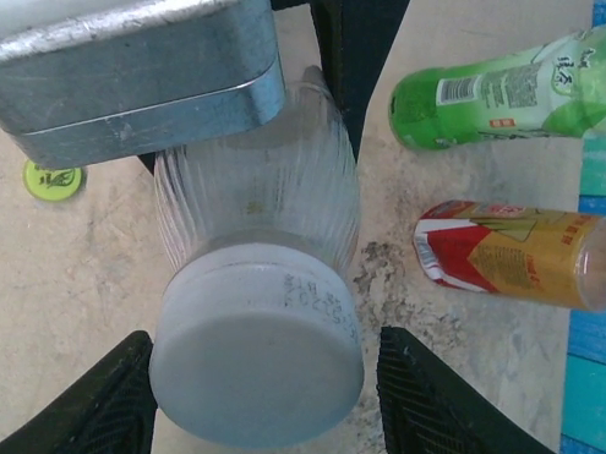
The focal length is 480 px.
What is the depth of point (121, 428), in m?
0.076
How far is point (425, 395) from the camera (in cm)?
6.9
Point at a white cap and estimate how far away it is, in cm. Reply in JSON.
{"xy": [257, 357], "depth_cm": 8.3}
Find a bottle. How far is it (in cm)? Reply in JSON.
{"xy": [568, 260], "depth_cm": 30.7}
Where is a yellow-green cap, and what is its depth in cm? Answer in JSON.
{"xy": [45, 184], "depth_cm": 26.4}
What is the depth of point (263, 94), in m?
0.066
